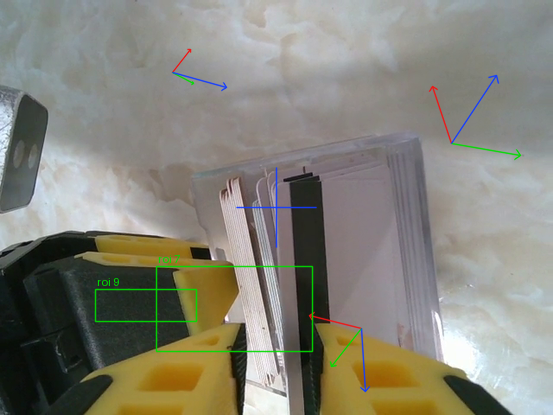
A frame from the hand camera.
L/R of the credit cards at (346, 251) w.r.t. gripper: Right
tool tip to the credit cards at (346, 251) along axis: 2.1 centimetres
